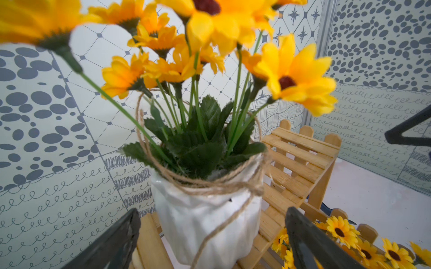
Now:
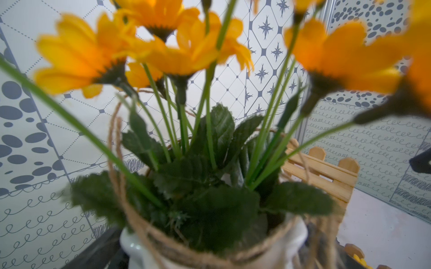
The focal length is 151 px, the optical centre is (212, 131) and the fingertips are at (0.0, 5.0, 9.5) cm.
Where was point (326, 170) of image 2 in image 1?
[312, 145]
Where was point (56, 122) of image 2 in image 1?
[91, 115]
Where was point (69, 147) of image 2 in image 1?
[101, 134]
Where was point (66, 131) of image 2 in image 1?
[98, 122]
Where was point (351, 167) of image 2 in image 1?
[334, 141]
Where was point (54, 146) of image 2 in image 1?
[91, 133]
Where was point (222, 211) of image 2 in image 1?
[207, 161]
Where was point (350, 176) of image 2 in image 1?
[331, 149]
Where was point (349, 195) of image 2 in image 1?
[327, 163]
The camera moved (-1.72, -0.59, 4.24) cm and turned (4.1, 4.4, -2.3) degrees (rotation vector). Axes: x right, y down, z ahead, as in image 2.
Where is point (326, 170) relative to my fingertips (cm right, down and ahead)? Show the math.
Match in image 1: (312, 145)
Lens distortion: small
Corrected for the turn = (312, 145) rotated by (-4.1, -4.4, 2.3) degrees = (296, 159)
Shift in x = 296 − 326 = -30 px
Pixels from centre = 296 − 212 = 84 px
Depth = (focal length × move right − pixels from centre × move ahead) ÷ shift = (151 × (-1.72) − 84 × 4.24) ÷ (-30) = (-259.72 − 356.16) ÷ (-30) = -615.88 ÷ (-30) = 20.5 cm
Right of the camera ≈ 15.5 cm
Down from the camera ≈ 5.1 cm
Offset = (right, down, depth) − fingertips = (15.5, 5.1, 20.5) − (0.0, 5.0, 9.5) = (15.5, 0.1, 11.0) cm
Would the fingertips close on that exact spot? no
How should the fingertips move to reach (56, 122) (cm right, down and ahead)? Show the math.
Match in image 1: (91, 115)
Lens distortion: small
Corrected for the turn = (91, 115) rotated by (-4.1, -4.4, 2.3) degrees = (72, 120)
Shift in x = 72 − 56 = 16 px
Pixels from centre = 72 − 212 = -140 px
Depth = (focal length × move right − pixels from centre × move ahead) ÷ shift = (151 × (-1.72) − (-140) × 4.24) ÷ 16 = (-259.72 − (-593.6)) ÷ 16 = 333.88 ÷ 16 = 20.9 cm
Right of the camera ≈ -21.7 cm
Down from the camera ≈ -1.1 cm
Offset = (right, down, depth) − fingertips = (-21.7, -1.1, 20.9) − (0.0, 5.0, 9.5) = (-21.7, -6.1, 11.4) cm
Would the fingertips close on that exact spot? no
